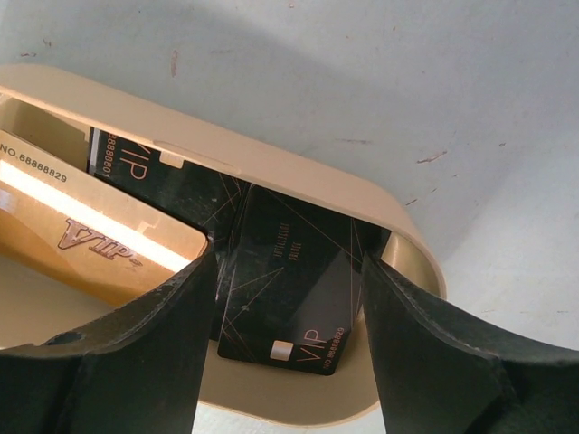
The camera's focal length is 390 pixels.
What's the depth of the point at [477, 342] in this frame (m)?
0.070 m
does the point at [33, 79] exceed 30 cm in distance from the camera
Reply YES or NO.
NO
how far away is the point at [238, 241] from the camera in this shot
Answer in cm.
15.1 cm
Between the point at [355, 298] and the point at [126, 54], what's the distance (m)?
0.126 m
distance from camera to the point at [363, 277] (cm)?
14.2 cm
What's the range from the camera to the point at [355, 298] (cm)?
15.7 cm
